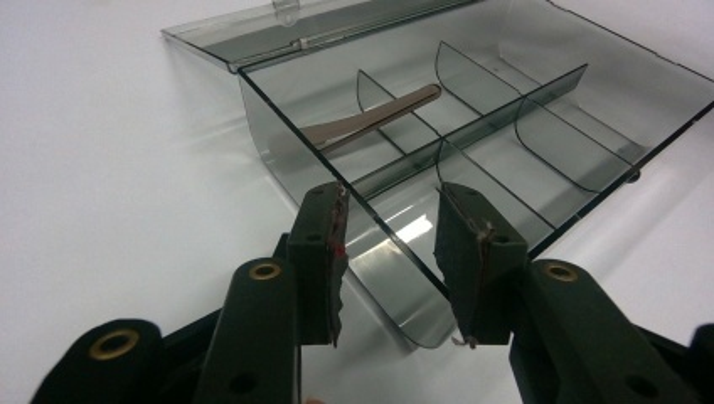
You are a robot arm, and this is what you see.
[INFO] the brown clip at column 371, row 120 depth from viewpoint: 6 inches
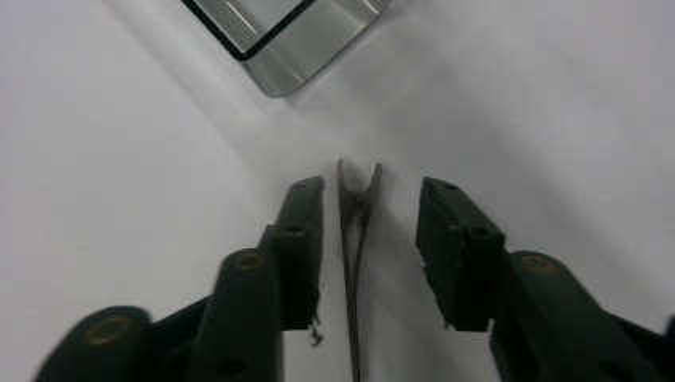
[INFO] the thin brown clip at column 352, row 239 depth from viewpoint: 5 inches
